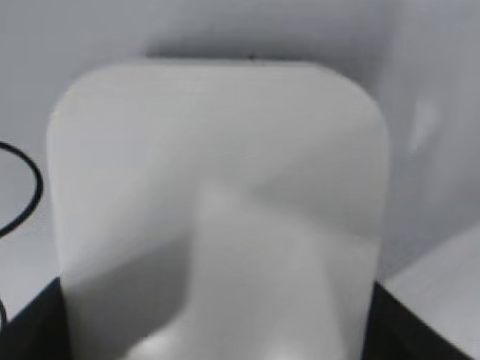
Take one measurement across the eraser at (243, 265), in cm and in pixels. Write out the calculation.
Real span ≈ 6.1 cm
Endpoints: (59, 265), (376, 265)
Span in pixels = 376 - 59 = 317 px
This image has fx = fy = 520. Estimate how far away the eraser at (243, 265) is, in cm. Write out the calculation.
Depth = focal length * real span / span in pixels = 520 * 6.1 / 317 = 10.0 cm
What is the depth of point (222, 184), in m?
0.09
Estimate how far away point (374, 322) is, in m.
0.10
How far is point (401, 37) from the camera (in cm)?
11.1
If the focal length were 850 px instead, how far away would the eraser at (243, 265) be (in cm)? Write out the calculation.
Depth = focal length * real span / span in pixels = 850 * 6.1 / 317 = 16.4 cm
